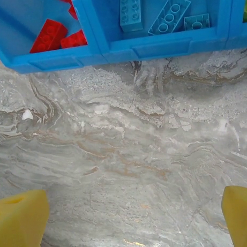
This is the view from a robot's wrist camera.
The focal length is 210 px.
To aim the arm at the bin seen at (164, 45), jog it 3.9 centimetres to the right and 4.4 centimetres up.
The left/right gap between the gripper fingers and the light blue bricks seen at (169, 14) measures 5.1 centimetres to the right.
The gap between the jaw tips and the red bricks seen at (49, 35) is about 32.1 centimetres.
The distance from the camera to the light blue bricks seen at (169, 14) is 28.7 centimetres.
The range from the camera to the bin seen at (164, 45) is 25.3 centimetres.
